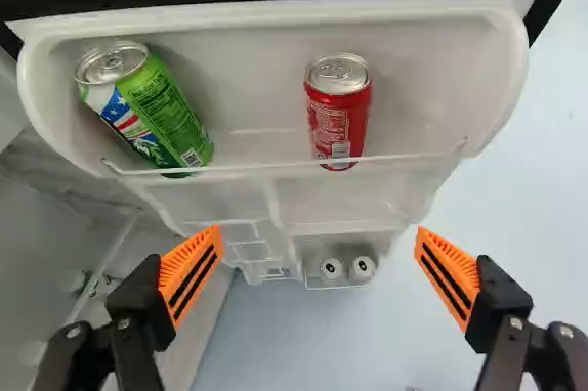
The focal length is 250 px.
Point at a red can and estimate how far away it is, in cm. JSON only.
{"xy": [337, 81], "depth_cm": 19.1}
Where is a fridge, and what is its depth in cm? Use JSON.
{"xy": [445, 9], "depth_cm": 17.9}
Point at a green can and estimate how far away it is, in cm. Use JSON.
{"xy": [143, 83], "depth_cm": 17.8}
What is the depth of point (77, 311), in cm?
40.0
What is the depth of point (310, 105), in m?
0.201
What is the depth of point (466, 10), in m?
0.179
